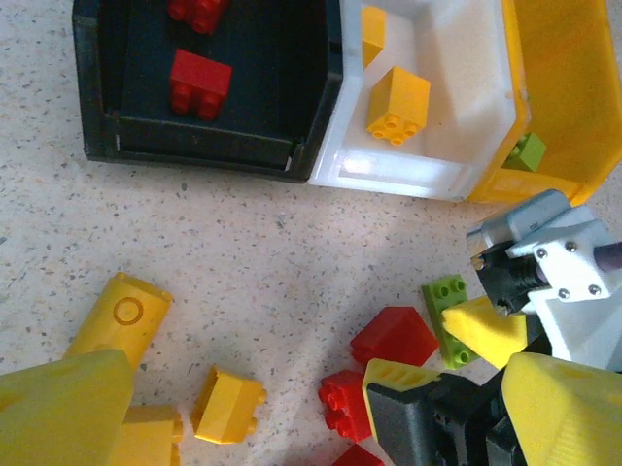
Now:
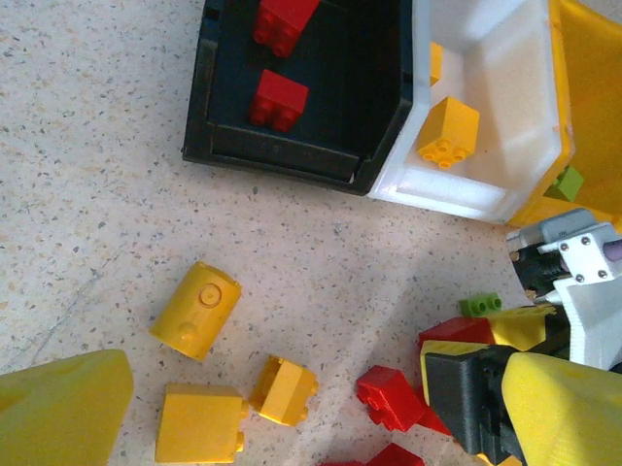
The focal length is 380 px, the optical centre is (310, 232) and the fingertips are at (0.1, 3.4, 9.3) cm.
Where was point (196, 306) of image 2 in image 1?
[112, 325]
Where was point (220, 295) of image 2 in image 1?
[140, 310]
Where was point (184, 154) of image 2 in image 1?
[87, 154]
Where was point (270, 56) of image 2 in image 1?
[192, 34]
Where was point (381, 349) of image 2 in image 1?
[337, 346]
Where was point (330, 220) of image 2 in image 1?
[273, 212]
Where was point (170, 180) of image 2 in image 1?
[82, 182]
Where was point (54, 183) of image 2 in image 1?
out of view
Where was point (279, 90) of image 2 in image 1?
[196, 73]
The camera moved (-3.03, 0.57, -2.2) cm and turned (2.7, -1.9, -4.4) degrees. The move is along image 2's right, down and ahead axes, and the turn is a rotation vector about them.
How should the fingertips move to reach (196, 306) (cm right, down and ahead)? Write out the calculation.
Match in image 1: (112, 325)
Lens distortion: small
With the camera's turn undone = (112, 325) rotated by (-2.7, 1.9, 4.4) degrees = (118, 327)
Parallax in x = 118 - 196 = -78 px
Pixels from centre = 118 - 310 = -192 px
Depth = (focal length * move right - pixels from centre * move ahead) / parallax = (380 * (-3.03) - (-192) * (-2.2)) / (-78) = (-1151.4 - 422.4) / (-78) = -1573.8 / (-78) = 20.2 cm
Right of the camera = (x - centre x) * depth / focal length = (196 - 310) * 20.2 / 380 = -6.1 cm
Down from the camera = (y - centre y) * depth / focal length = (306 - 232) * 20.2 / 380 = 3.9 cm
Offset = (right, down, depth) - fingertips = (-6.1, 3.9, 20.2) - (0.1, 3.4, 9.3) = (-6.2, 0.5, 10.9) cm
Is that point where the fingertips would close? no
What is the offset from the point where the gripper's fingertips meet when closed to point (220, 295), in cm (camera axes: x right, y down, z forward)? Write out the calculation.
Match in image 1: (140, 310)
Lens distortion: small
With the camera's turn undone = (140, 310) rotated by (-2.7, 1.9, 4.4) degrees = (147, 315)
Parallax in x = 147 - 220 = -73 px
Pixels from centre = 147 - 310 = -163 px
Depth = (focal length * move right - pixels from centre * move ahead) / parallax = (380 * (-3.03) - (-163) * (-2.2)) / (-73) = (-1151.4 - 358.6) / (-73) = -1510 / (-73) = 20.7 cm
Right of the camera = (x - centre x) * depth / focal length = (220 - 310) * 20.7 / 380 = -4.9 cm
Down from the camera = (y - centre y) * depth / focal length = (295 - 232) * 20.7 / 380 = 3.4 cm
Offset = (right, down, depth) - fingertips = (-4.9, 3.4, 20.7) - (0.1, 3.4, 9.3) = (-5.0, 0.0, 11.4) cm
Is that point where the fingertips would close? no
